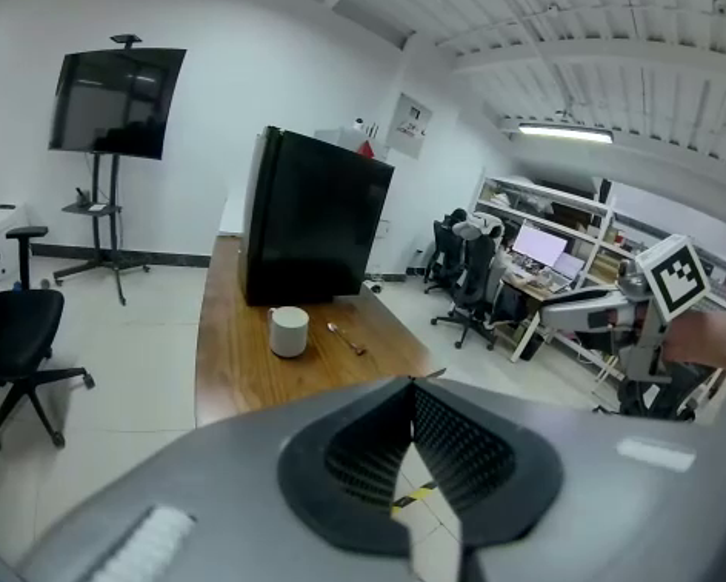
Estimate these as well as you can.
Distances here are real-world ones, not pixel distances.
<question>Kindly provide the distance between the spot at pixel (243, 350) and the spot at pixel (483, 191). Tell me briefly.</question>
<answer>approx 3.83 m</answer>
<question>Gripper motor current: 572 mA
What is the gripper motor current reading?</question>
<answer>572 mA</answer>
<question>the depth at the container at pixel (286, 331)? Tell me briefly.</question>
<answer>Looks like 0.50 m.</answer>
<question>depth from camera for the spot at pixel (334, 94)
Tell me briefly.</question>
<answer>Somewhere near 1.78 m.</answer>
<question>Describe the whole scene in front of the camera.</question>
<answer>The camera looks over a dark gripper toward a wooden table in a white-walled office. A pale mug, a spoon and a large black boxy object are on the table. Around the room are a screen on a stand, office chairs, and a desk with shelves and lit monitors.</answer>
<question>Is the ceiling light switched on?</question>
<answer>Yes, it is on.</answer>
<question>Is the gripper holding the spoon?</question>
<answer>No, it isn't.</answer>
<question>What is the depth value of the spot at pixel (243, 350)? Answer in a sentence.</question>
<answer>The depth is 0.52 m.</answer>
